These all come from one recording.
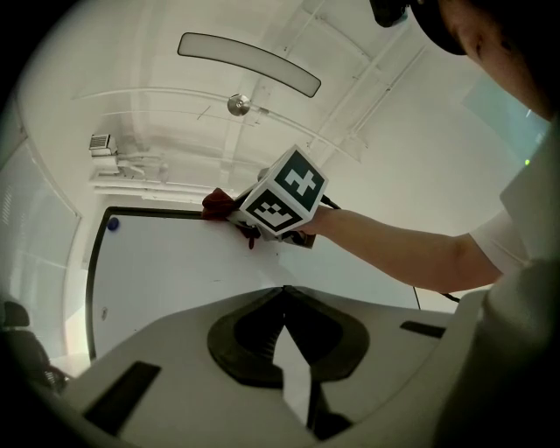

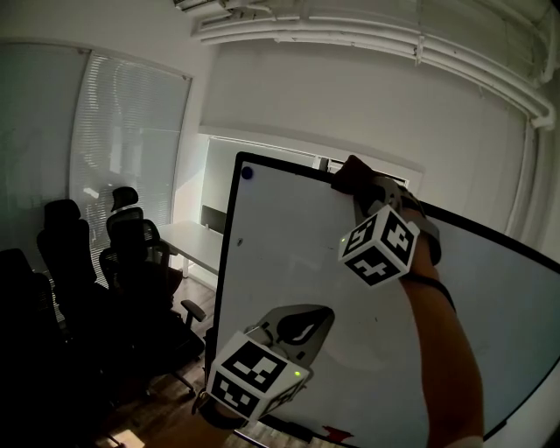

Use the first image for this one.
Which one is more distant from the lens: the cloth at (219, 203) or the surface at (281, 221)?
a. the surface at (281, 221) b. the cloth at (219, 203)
b
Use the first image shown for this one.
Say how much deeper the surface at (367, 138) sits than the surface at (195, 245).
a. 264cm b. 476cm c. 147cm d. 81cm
c
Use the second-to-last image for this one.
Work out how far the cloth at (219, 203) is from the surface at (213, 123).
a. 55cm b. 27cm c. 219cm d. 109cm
c
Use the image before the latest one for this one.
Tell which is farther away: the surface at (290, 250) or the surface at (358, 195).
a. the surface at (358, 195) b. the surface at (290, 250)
a
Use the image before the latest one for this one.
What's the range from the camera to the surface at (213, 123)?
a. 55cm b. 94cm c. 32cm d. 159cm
d
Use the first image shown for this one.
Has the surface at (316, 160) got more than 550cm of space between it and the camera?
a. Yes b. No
b
